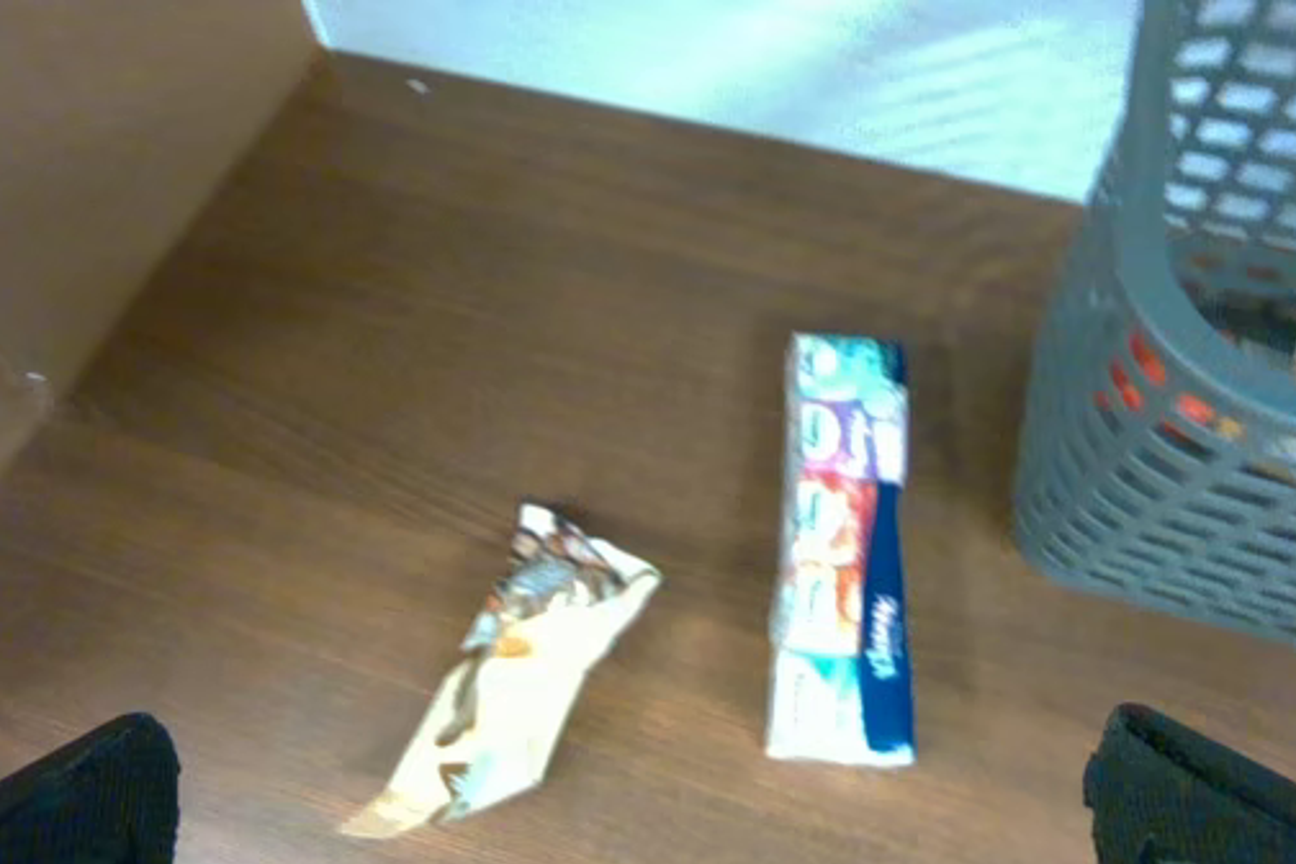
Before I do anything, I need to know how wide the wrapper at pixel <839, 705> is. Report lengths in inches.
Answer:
It's about 3 inches across.
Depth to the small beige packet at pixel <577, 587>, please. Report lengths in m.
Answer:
It's roughly 0.48 meters from the lens.
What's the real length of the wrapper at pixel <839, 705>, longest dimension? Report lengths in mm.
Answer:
I'd guess 263 millimeters.
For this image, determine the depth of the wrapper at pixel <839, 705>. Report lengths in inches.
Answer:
18 inches.
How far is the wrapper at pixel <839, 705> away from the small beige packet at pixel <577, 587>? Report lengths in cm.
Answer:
Close to 16 centimeters.
